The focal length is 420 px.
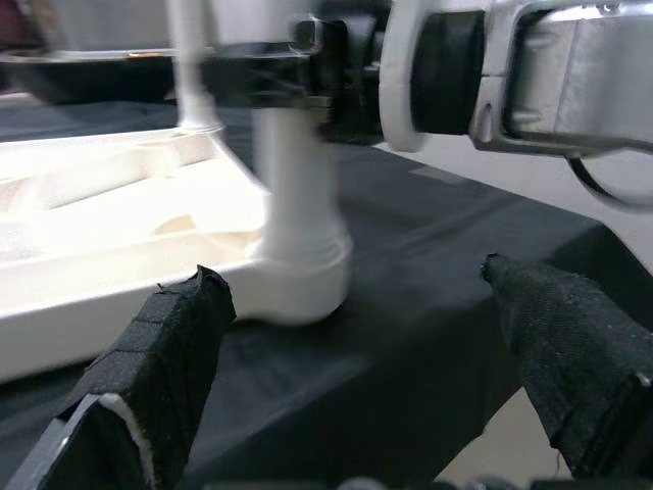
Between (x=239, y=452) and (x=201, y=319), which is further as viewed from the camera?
(x=239, y=452)

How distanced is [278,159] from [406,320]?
0.398 feet

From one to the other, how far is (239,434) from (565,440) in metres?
0.14

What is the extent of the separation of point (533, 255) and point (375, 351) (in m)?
0.18

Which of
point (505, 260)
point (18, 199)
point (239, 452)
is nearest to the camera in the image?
point (505, 260)

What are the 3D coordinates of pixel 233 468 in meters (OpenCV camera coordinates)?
(-0.040, 0.096, 0.174)

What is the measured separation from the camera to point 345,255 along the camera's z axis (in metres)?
0.23

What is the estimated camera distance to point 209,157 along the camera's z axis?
0.43m

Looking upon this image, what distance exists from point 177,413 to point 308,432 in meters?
0.14

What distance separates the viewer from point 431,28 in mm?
158

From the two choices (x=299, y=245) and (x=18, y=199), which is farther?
(x=18, y=199)

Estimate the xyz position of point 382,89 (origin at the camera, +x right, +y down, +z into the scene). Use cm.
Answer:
(2.1, -6.1, 16.0)

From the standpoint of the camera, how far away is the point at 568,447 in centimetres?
7.1

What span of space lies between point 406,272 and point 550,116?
0.523 feet

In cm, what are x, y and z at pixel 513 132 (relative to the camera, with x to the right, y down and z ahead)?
(7.3, -4.4, 16.0)

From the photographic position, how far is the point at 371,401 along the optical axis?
22.1cm

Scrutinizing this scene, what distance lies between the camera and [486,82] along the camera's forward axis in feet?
0.51

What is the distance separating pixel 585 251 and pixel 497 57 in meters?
0.26

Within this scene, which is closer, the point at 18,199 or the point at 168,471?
the point at 168,471

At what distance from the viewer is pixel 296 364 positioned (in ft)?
0.69

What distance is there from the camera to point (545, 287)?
3.23 inches

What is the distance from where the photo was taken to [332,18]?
153mm

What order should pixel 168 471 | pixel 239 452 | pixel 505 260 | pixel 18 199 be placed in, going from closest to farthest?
pixel 168 471, pixel 505 260, pixel 239 452, pixel 18 199
